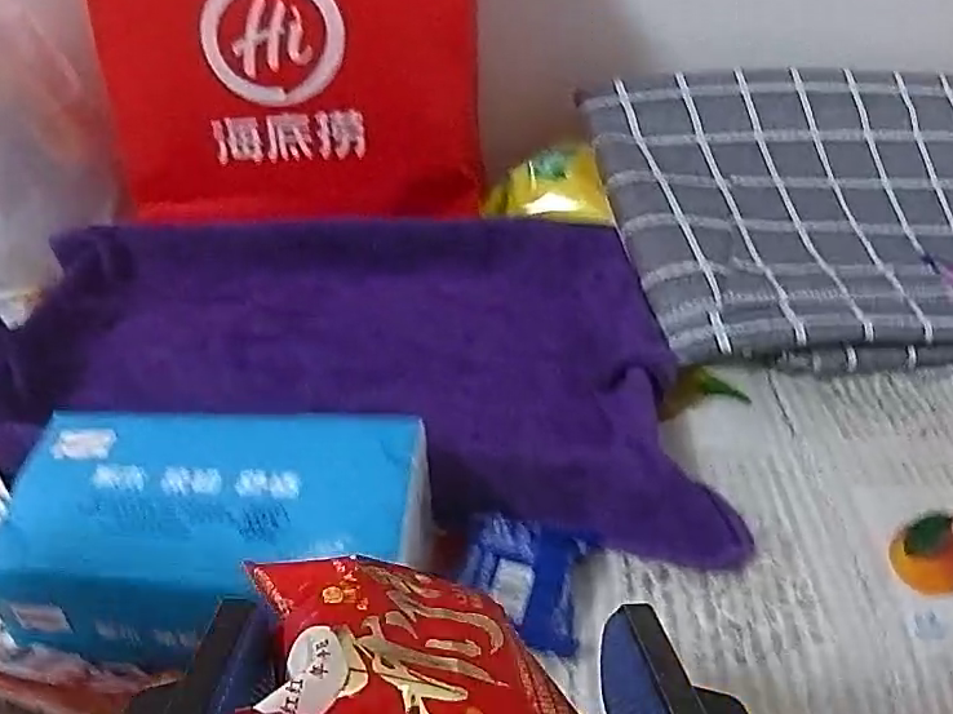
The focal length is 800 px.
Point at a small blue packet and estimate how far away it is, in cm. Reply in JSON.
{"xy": [518, 562], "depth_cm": 28.5}
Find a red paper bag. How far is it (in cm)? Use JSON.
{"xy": [280, 1], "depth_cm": 39.4}
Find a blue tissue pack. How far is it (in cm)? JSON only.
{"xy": [137, 520], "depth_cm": 25.5}
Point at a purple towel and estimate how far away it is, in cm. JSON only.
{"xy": [518, 335], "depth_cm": 42.5}
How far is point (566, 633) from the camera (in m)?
0.275
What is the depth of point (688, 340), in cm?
38.3
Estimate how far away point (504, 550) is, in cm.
28.7
